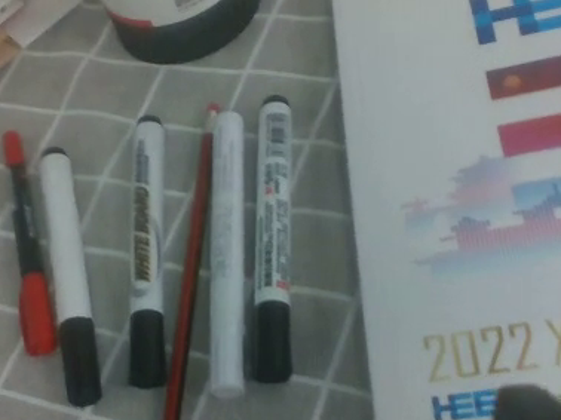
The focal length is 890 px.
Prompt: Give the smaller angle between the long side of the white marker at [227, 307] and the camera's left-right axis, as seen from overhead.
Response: 88 deg

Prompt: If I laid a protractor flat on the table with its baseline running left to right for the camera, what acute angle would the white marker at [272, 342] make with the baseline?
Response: 90 deg

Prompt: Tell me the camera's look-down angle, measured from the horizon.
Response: 52 deg

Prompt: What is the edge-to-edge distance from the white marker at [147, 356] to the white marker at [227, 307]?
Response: 2.1 centimeters

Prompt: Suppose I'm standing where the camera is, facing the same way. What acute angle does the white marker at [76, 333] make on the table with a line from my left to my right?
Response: 76 deg

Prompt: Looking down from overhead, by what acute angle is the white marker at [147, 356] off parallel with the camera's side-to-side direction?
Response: 87 deg

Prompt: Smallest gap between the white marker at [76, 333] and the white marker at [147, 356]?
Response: 1.2 centimeters

